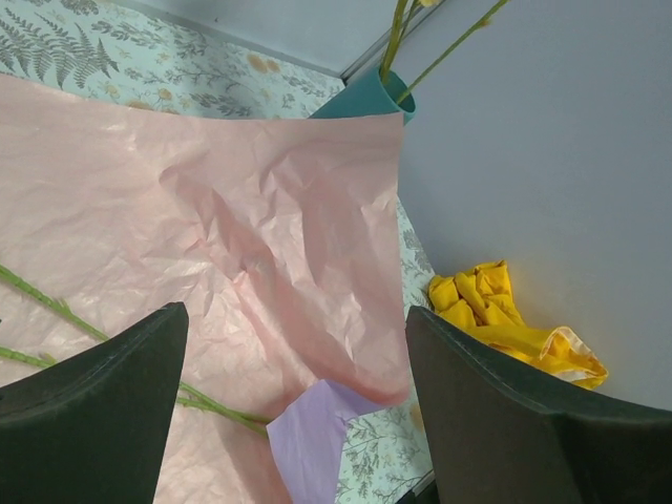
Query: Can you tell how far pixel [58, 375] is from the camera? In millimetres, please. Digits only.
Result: 83
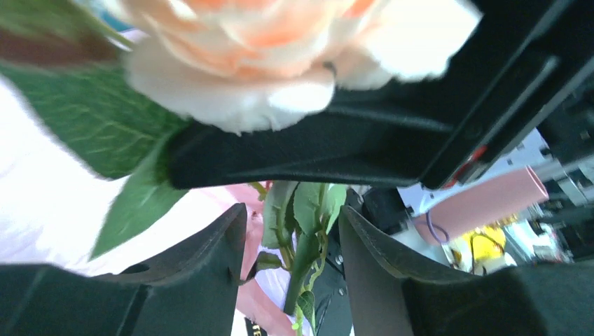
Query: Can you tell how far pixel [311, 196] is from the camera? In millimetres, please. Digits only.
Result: 117
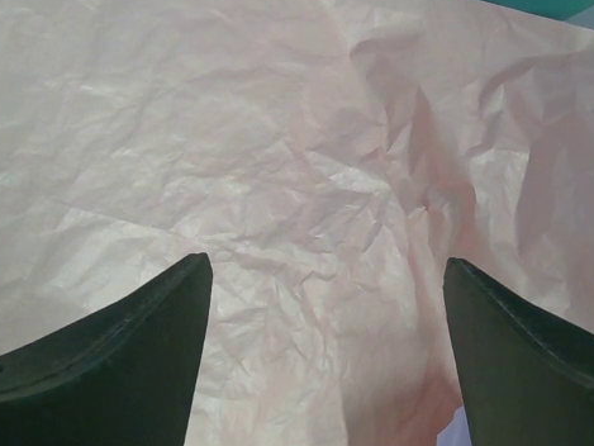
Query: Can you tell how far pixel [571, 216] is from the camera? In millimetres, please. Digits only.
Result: 379
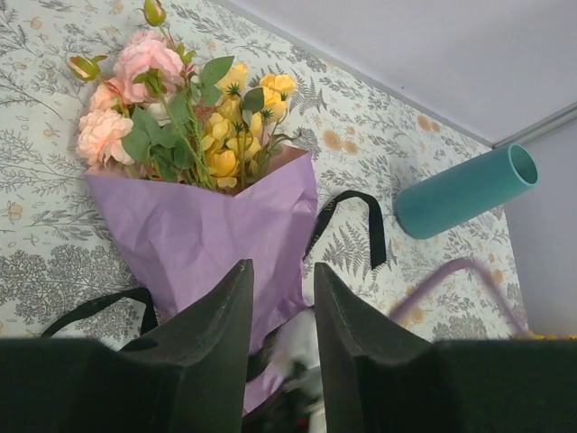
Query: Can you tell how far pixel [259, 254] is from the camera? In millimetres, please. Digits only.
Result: 436
